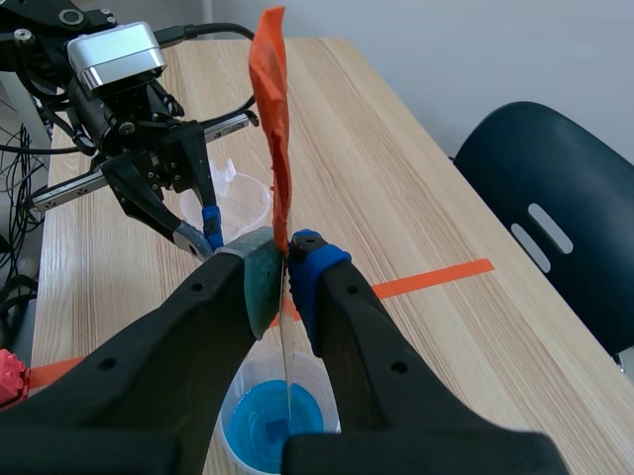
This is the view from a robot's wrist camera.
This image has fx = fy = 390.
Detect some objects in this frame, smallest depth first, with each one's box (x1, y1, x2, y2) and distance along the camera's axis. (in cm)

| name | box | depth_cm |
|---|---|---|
| red plastic object | [0, 349, 31, 410] | 33.7 |
| clear plastic cup | [217, 341, 339, 475] | 33.9 |
| dark blue chair | [454, 102, 634, 356] | 64.2 |

